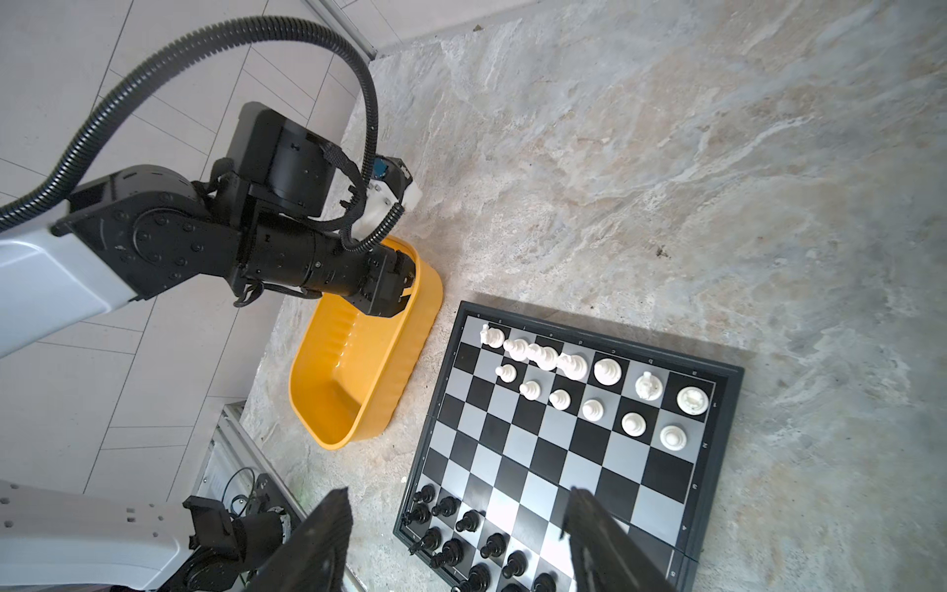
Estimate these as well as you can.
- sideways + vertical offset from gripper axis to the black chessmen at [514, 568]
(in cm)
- Shift 5.2 centimetres right and 21.4 centimetres down.
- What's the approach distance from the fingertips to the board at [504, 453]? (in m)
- Roughly 0.162 metres.
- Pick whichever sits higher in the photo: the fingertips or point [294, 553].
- In the photo, the fingertips appear higher than point [294, 553].
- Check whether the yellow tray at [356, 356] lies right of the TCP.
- No
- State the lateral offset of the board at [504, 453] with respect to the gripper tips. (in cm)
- Best guess: 4.8 centimetres right.
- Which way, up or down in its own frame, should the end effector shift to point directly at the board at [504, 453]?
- It's down in the gripper's frame.
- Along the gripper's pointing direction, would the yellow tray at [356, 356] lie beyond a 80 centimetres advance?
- No
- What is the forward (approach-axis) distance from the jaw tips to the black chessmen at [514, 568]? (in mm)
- 100 millimetres forward.
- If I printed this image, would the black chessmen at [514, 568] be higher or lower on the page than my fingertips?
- The black chessmen at [514, 568] is lower in the image.
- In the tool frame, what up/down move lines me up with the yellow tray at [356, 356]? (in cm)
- You'd move 17.7 centimetres down.
